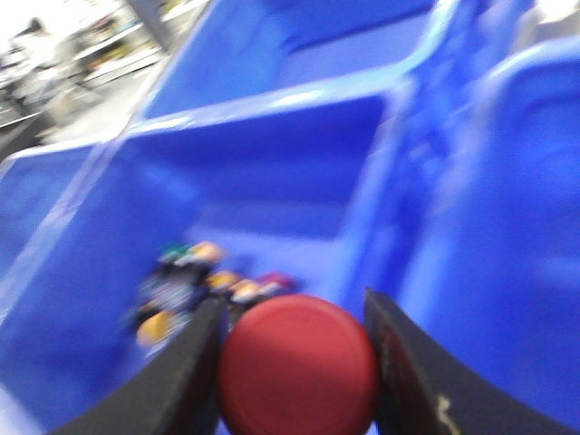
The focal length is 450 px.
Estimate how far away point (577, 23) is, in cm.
45.5
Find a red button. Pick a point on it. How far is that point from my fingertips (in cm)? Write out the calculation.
Where the fingertips would meet: pixel (298, 329), depth ≈ 11.7 cm
Red button: pixel (299, 372), depth ≈ 10.0 cm
Forward = object depth - fingertip depth = 10.0 - 11.7 = -1.7 cm
Right of the fingertips ≈ 0.0 cm
Down from the fingertips ≈ 0.5 cm
Straight-line distance = sqrt(forward^2 + right^2 + down^2) = sqrt((-1.7)^2 + 0.0^2 + 0.5^2) = 1.8 cm
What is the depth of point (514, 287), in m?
0.30
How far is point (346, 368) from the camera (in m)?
0.10
